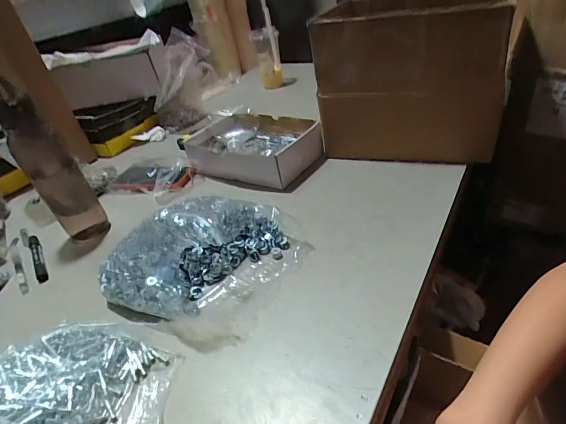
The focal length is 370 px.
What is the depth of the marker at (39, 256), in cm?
59.8
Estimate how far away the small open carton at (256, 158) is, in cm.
76.0
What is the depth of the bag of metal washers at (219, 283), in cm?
50.1
